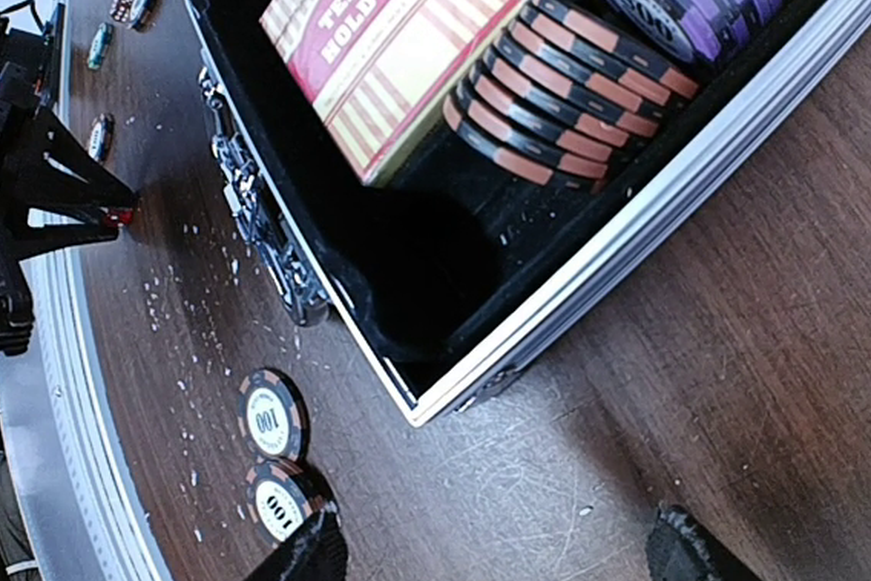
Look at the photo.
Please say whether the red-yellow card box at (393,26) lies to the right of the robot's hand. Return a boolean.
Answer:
false
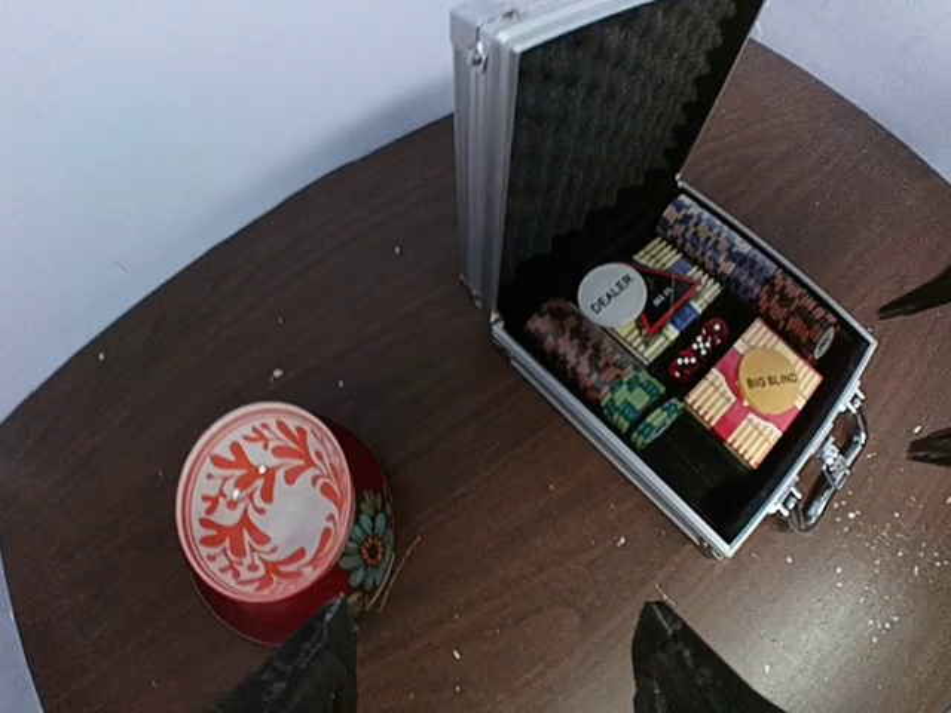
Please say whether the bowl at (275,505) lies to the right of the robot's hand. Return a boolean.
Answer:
false
